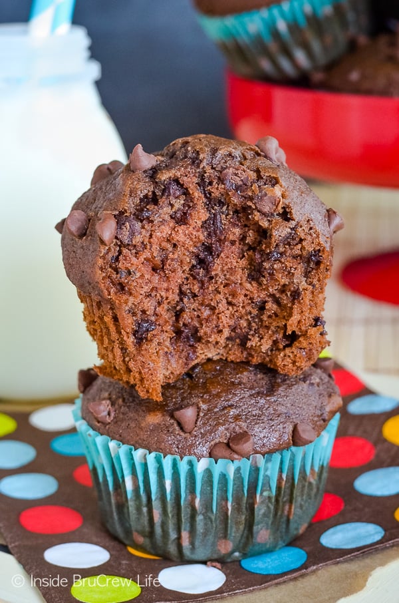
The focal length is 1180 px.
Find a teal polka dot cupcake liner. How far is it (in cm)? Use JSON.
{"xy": [205, 496], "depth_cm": 31.3}
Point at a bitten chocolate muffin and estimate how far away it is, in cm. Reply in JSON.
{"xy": [199, 261], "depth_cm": 30.7}
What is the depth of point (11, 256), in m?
0.388
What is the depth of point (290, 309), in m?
0.306
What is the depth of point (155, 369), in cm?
30.6
